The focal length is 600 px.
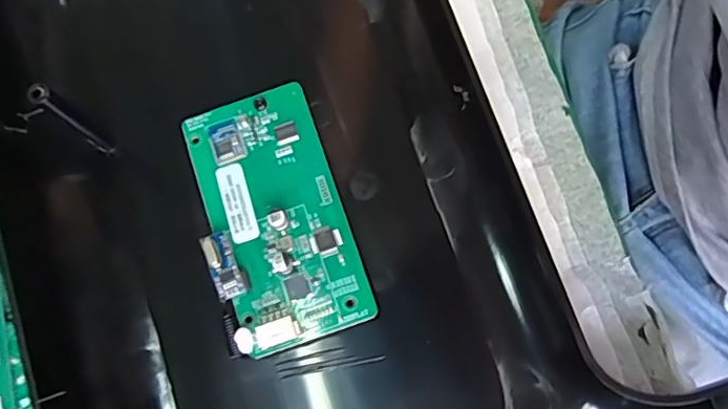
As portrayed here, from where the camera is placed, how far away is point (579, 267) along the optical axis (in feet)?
0.724

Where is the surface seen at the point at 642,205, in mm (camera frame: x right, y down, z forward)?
(183, 1, 395)

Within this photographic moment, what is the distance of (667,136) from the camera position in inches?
14.75

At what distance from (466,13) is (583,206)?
9.1cm

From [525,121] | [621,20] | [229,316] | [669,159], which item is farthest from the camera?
[621,20]

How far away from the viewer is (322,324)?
0.676ft

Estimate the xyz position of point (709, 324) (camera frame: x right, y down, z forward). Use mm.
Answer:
(231, 81, 395)

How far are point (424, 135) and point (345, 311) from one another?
2.89 inches

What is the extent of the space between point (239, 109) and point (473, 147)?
8.8cm

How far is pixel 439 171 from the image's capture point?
0.226 meters

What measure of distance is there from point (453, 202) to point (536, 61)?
0.230ft

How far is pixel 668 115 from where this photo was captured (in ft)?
1.233

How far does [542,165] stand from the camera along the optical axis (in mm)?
233

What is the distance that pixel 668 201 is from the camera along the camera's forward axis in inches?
14.70

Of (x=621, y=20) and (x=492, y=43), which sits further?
(x=621, y=20)

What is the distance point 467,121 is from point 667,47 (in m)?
0.235

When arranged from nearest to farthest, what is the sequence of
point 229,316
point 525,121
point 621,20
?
point 229,316 → point 525,121 → point 621,20

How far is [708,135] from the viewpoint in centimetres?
35.0

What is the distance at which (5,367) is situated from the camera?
0.678ft

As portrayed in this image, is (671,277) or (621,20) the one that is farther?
(621,20)

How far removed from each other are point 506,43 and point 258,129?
0.342ft

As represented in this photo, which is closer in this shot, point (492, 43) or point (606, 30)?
point (492, 43)

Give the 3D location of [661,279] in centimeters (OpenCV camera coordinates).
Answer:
(20.1, 5.1, 40.2)
